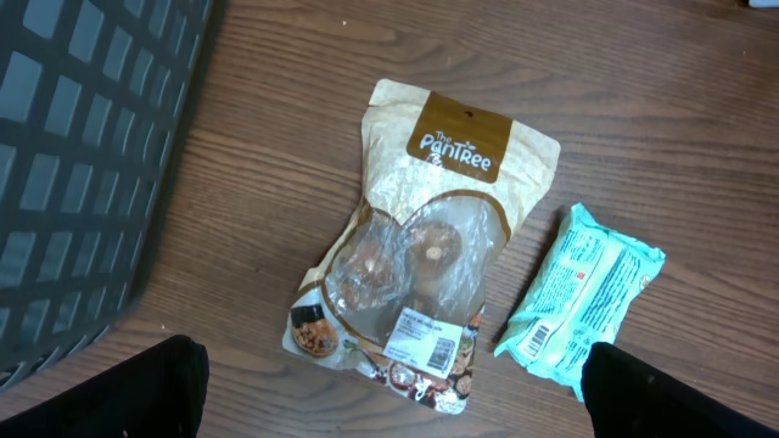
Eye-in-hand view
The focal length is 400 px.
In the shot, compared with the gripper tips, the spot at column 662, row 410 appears lower.
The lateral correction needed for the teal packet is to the right.
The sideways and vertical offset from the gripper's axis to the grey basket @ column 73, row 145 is 15.2 cm to the left and 2.2 cm up.
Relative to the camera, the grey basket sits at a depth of 18.8 cm.
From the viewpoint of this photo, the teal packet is 28.6 cm away.
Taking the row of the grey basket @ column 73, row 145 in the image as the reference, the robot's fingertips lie below it.
